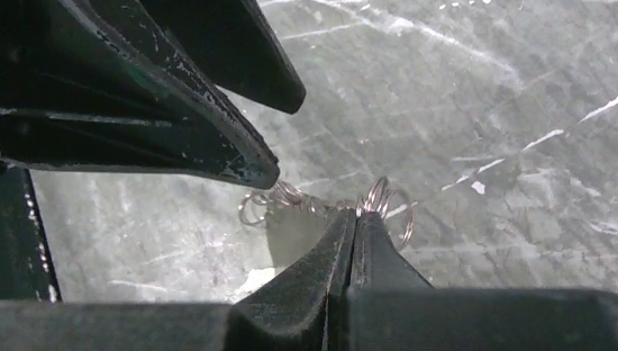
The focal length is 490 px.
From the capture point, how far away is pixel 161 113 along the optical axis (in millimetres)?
148

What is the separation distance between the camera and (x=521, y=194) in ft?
0.888

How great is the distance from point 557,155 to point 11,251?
0.340 meters

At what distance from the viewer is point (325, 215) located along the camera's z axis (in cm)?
29.1

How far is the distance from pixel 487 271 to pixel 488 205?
0.038 m

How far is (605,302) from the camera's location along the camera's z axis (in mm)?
32

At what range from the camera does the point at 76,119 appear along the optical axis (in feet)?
0.502

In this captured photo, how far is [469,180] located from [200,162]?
0.571 ft

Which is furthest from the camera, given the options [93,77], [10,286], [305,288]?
[10,286]

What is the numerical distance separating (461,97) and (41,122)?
22.6 cm

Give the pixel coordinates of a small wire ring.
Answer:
[380,199]

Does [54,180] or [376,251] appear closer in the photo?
[376,251]

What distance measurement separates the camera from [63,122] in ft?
0.503

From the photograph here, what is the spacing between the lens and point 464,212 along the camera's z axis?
27.5 cm

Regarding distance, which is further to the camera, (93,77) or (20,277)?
(20,277)

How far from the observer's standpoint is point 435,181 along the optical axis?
28.4cm

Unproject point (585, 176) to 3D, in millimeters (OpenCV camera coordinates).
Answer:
(161, 1, 265)

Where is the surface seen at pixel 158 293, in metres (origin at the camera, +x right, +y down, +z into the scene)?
(-0.087, 0.069, 0.305)
